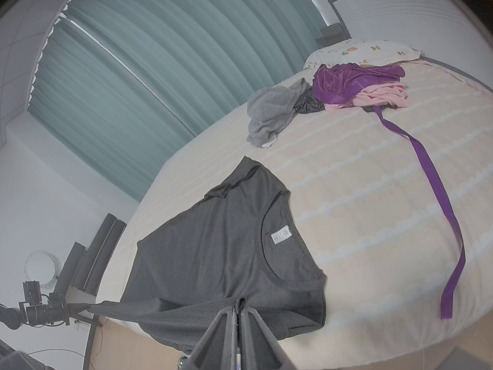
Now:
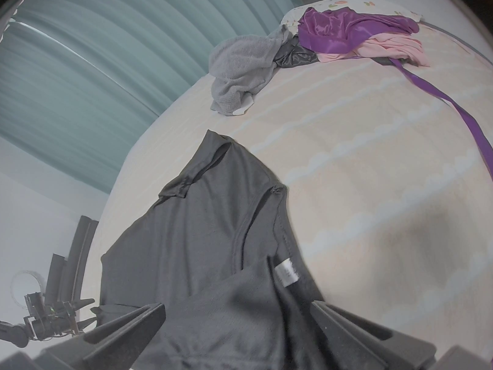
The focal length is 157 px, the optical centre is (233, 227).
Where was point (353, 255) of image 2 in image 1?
[320, 221]
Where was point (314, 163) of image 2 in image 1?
[306, 179]
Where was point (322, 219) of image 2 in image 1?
[306, 206]
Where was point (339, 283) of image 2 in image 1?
[312, 234]
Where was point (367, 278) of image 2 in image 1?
[327, 231]
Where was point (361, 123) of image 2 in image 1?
[338, 156]
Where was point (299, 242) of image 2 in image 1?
[293, 217]
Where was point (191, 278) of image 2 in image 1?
[227, 241]
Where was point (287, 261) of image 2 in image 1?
[286, 226]
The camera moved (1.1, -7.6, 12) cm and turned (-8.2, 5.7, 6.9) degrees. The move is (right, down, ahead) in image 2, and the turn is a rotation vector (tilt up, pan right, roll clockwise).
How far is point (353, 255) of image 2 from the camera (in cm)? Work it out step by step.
In image 1: (320, 221)
Lens distortion: too large to triangulate
Depth by eye ≈ 10.3 cm
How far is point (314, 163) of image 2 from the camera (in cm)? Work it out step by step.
In image 1: (306, 179)
Lens distortion: too large to triangulate
Depth by eye ≈ 14.8 cm
